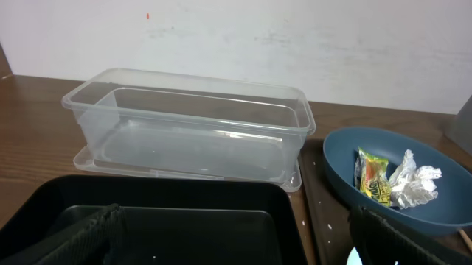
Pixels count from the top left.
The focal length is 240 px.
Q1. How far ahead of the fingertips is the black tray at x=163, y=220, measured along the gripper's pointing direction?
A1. ~13.2 cm

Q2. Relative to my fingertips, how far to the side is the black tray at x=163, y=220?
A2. left by 8.5 cm

